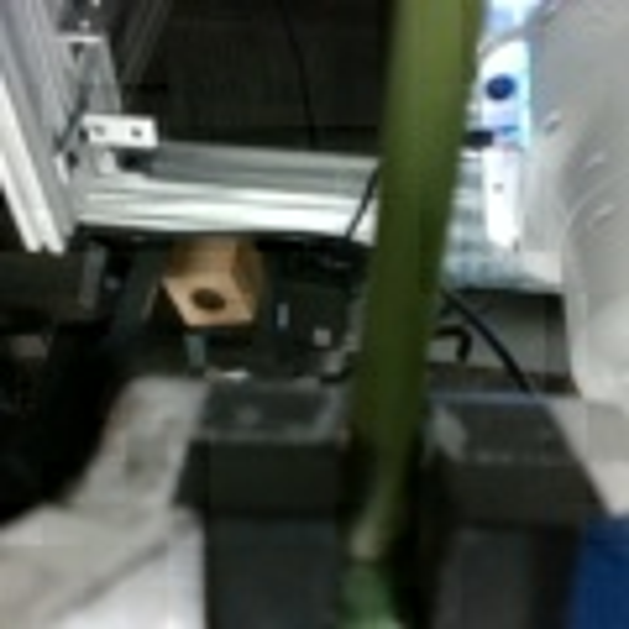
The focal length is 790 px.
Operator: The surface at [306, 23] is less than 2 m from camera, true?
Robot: yes
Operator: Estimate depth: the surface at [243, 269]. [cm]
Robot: The camera is 145.4 cm from the surface at [243, 269].
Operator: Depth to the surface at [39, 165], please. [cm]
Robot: That's 48.7 cm.
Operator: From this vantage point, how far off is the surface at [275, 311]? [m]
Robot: Roughly 1.584 m from the viewpoint.
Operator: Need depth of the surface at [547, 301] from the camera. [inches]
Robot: About 71.1 in from the camera.
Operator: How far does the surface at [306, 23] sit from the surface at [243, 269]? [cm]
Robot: Roughly 43.6 cm.
